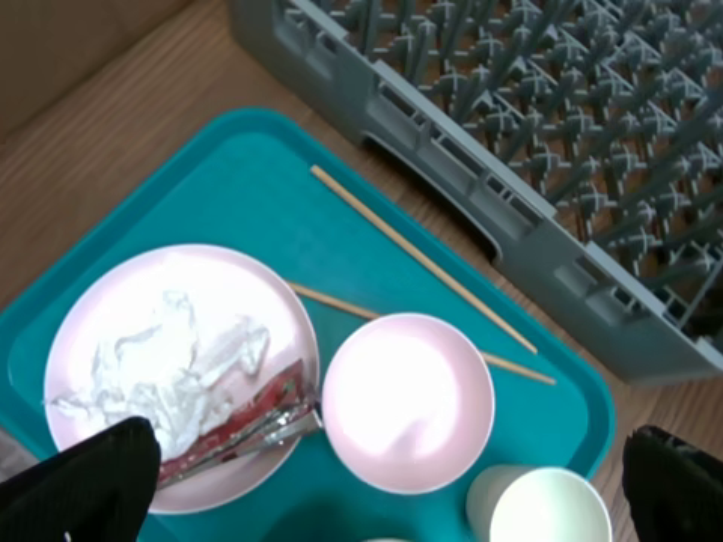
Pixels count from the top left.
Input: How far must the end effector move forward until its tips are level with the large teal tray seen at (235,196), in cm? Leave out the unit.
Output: 31.8
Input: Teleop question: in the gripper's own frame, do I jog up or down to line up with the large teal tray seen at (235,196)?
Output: down
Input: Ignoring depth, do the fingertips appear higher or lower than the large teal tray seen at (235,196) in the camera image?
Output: lower
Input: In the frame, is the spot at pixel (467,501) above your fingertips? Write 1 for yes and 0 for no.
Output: 0
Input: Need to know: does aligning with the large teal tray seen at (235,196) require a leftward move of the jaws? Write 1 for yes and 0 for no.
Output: 1
